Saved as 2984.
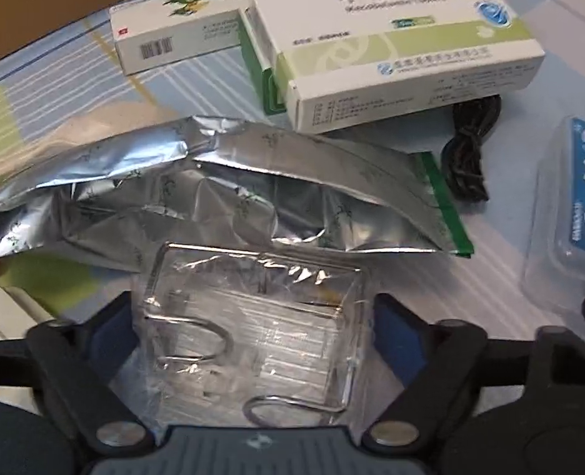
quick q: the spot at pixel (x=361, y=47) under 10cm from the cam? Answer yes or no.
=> no
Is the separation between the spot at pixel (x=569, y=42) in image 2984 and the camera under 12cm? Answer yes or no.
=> no
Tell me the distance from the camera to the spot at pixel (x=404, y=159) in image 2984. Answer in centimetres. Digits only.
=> 18.5
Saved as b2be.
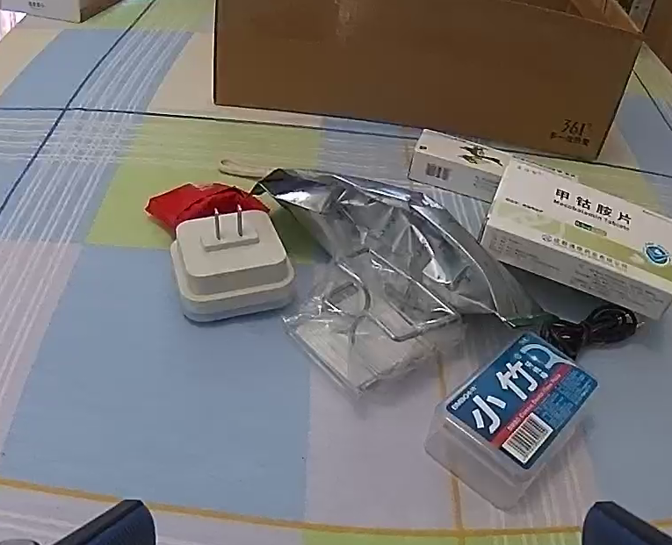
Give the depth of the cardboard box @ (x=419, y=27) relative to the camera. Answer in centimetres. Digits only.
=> 47.6
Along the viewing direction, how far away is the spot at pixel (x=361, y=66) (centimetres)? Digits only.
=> 50.6
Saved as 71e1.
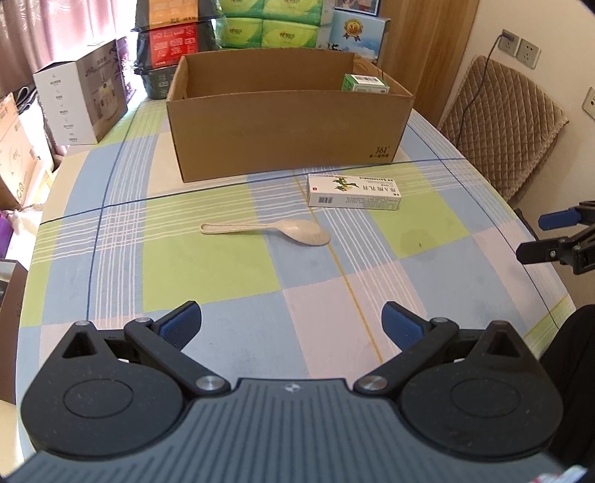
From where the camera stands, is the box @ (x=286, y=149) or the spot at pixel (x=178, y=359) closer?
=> spot at pixel (x=178, y=359)
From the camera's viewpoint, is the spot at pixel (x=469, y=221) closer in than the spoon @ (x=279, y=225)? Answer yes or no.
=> no
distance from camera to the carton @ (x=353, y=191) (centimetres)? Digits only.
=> 34.9
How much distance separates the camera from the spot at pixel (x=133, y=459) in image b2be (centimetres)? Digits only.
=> 28.5
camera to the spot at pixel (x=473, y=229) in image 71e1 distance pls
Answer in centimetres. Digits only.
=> 36.4
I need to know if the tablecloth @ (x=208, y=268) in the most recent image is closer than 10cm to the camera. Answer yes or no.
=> no
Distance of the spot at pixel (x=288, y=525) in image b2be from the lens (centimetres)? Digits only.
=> 27.0
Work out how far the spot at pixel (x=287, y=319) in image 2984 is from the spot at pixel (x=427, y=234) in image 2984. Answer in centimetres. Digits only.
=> 4.8
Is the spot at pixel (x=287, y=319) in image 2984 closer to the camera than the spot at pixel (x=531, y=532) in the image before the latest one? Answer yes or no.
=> yes
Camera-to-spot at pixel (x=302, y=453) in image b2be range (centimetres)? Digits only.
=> 29.9
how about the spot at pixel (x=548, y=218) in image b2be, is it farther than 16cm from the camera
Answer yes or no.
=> yes
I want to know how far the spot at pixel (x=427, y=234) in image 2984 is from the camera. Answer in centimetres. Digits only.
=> 13.2
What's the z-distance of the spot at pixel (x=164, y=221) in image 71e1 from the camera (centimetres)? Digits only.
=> 32.6
